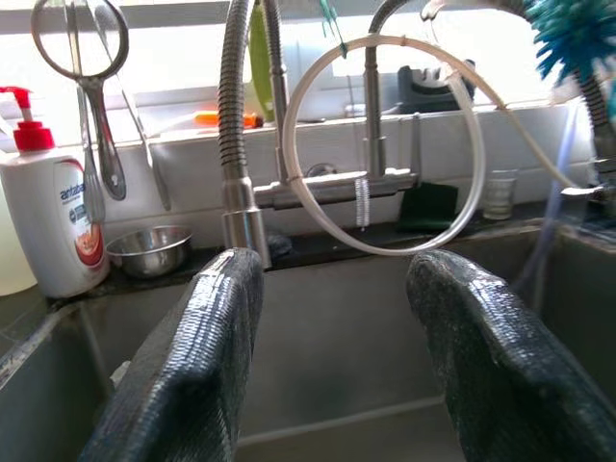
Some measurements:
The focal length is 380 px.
Measured across, the bowl @ x=150, y=252 comes to 0.082 m.
